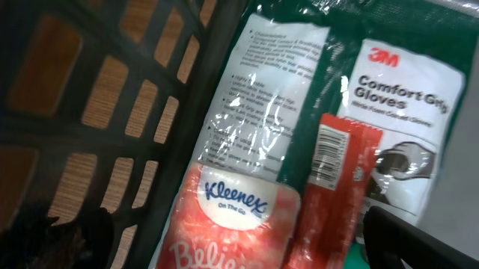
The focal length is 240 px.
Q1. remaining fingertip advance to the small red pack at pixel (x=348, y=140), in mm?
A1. That'd be 40 mm.

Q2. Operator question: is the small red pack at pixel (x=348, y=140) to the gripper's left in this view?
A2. No.

